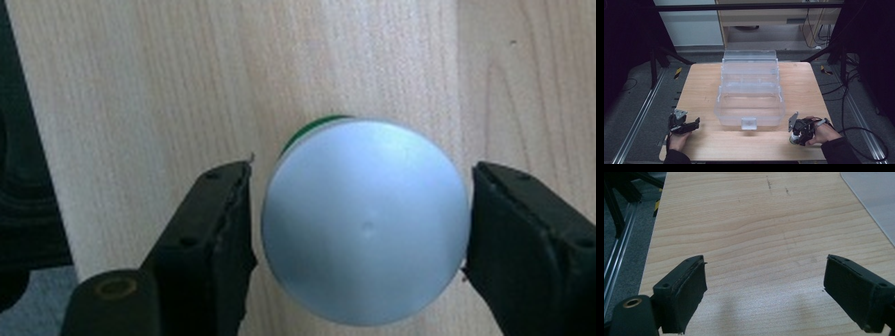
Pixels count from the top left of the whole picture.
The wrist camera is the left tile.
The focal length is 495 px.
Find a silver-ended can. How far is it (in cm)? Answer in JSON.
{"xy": [363, 223], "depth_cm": 8.5}
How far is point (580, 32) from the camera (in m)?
0.145
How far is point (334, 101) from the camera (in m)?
0.145
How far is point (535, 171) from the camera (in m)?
0.150
